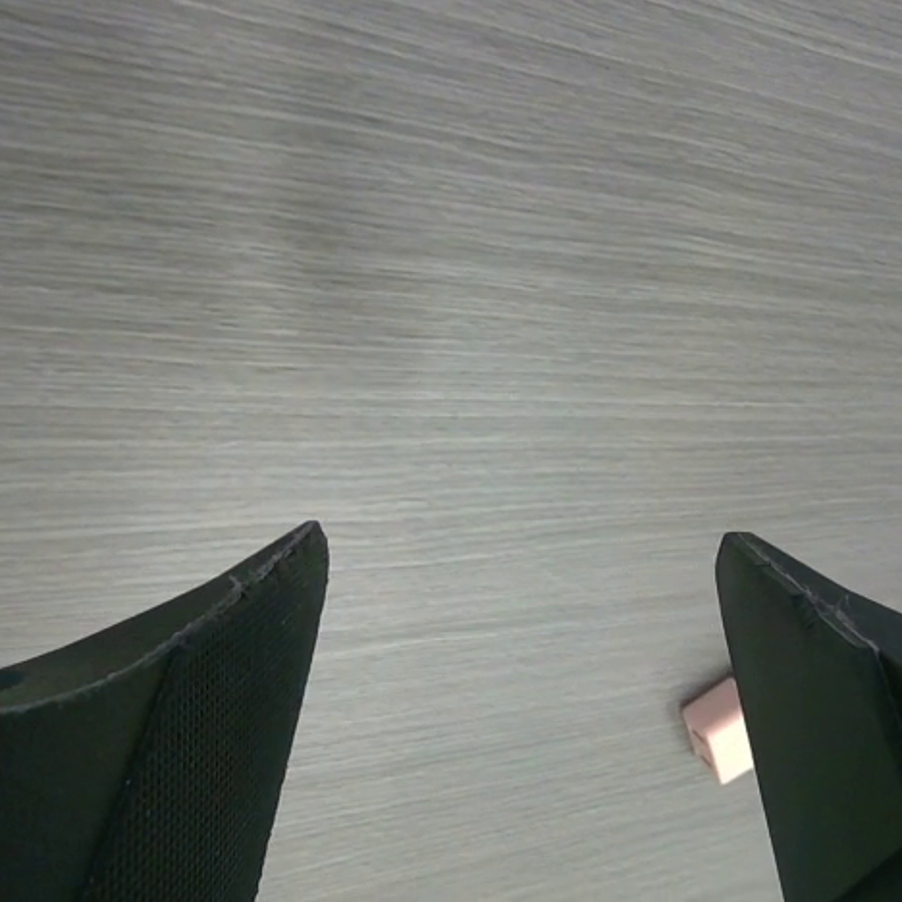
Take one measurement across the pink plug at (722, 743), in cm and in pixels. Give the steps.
Real span: about 4.5 cm
Opposite edges: (707, 693), (733, 779)
Span in the image = sqrt((733 - 707)^2 + (779 - 693)^2) = 90 px
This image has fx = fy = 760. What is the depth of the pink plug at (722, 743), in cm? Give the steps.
Distance from the camera = focal length * real span / span in the image = 760 * 4.5 / 90 = 38.0 cm
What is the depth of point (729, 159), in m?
0.32
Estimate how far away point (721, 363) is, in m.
0.35
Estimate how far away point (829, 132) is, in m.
0.34
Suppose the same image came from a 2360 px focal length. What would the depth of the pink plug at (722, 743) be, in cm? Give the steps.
Distance from the camera = focal length * real span / span in the image = 2360 * 4.5 / 90 = 118.0 cm
